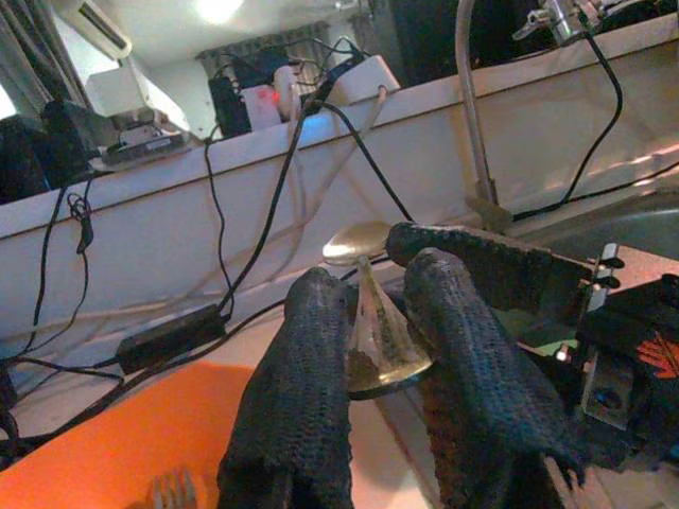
The distance between the camera and the spot at pixel <499, 95> comes out to 0.609 m.
The distance between the camera and the spot at pixel <429, 395> comes out to 0.086 m.
The distance between the camera and the fork seen at <174, 490> comes out to 0.278 m.
The distance between the camera and the spot at pixel <553, 217> comes out to 0.629 m.
